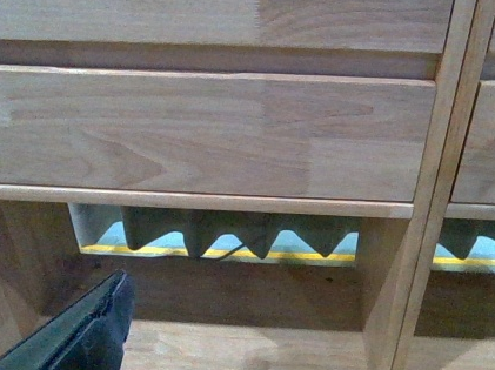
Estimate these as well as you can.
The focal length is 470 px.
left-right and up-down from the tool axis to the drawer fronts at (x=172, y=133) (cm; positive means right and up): [-10.9, -11.0]
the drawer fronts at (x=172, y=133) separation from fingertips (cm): 38.1
